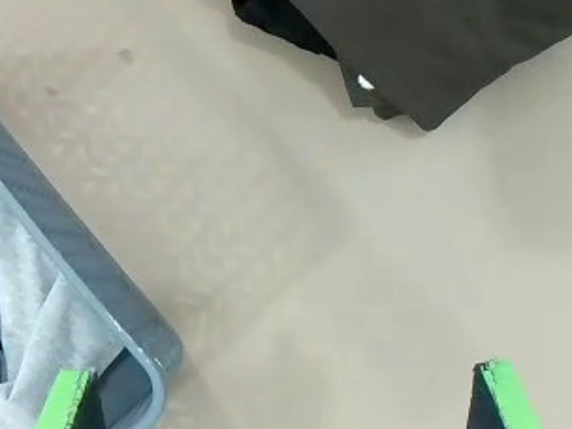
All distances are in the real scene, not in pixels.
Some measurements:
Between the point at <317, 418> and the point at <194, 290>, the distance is 11.8 cm.
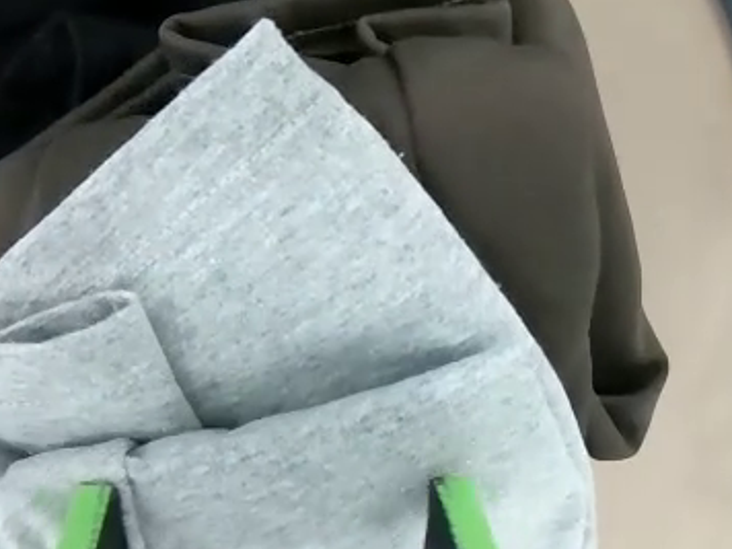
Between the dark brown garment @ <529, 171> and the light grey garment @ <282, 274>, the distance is 5.1 cm.
